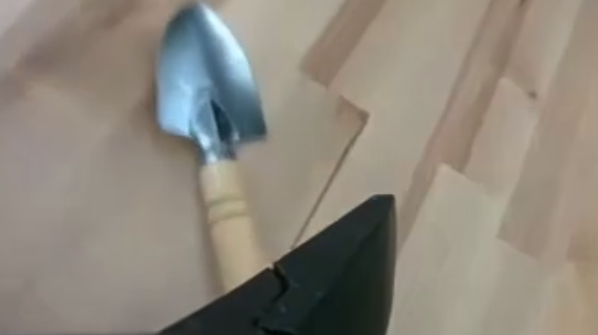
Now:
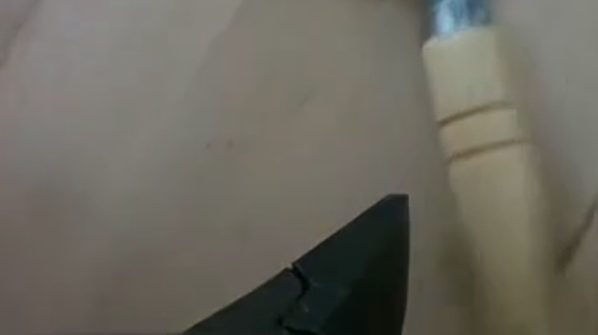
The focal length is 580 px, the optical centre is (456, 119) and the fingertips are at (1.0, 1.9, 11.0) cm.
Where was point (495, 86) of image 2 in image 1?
[236, 188]
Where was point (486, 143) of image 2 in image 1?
[232, 214]
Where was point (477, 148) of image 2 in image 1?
[228, 216]
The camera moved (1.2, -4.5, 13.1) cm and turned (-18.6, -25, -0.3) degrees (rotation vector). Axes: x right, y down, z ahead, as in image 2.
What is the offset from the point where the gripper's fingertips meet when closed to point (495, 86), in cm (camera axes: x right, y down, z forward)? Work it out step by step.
In image 1: (236, 188)
Lens distortion: small
With the camera's turn undone = (236, 188) rotated by (18.6, 25, 0.3) degrees = (500, -4)
Parallax in y = -4 - 86 = -90 px
Pixels from centre = -4 - 119 = -123 px
Depth = (focal length * move down - pixels from centre * move ahead) / parallax = (580 * (-4.5) - (-123) * 13.1) / (-90) = (-2610 - (-1611.3)) / (-90) = -998.7 / (-90) = 11.1 cm
Right of the camera = (x - centre x) * depth / focal length = (495 - 456) * 11.1 / 580 = 0.7 cm
Down from the camera = (y - centre y) * depth / focal length = (86 - 119) * 11.1 / 580 = -0.6 cm
Offset = (right, down, depth) - fingertips = (0.7, -0.6, 11.1) - (1.0, 1.9, 11.0) = (-0.3, -2.5, 0.1) cm
Would closing now pinch that exact spot? no
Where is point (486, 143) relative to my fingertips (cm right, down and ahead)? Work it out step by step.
In image 1: (232, 214)
Lens distortion: small
With the camera's turn undone = (232, 214) rotated by (18.6, 25, 0.3) degrees = (497, 21)
Parallax in y = 21 - 143 = -122 px
Pixels from centre = 21 - 119 = -98 px
Depth = (focal length * move down - pixels from centre * move ahead) / parallax = (580 * (-4.5) - (-98) * 13.1) / (-122) = (-2610 - (-1283.8)) / (-122) = -1326.2 / (-122) = 10.9 cm
Right of the camera = (x - centre x) * depth / focal length = (486 - 456) * 10.9 / 580 = 0.6 cm
Down from the camera = (y - centre y) * depth / focal length = (143 - 119) * 10.9 / 580 = 0.5 cm
Offset = (right, down, depth) - fingertips = (0.6, 0.5, 10.9) - (1.0, 1.9, 11.0) = (-0.4, -1.4, -0.1) cm
Would closing now pinch that exact spot? maybe
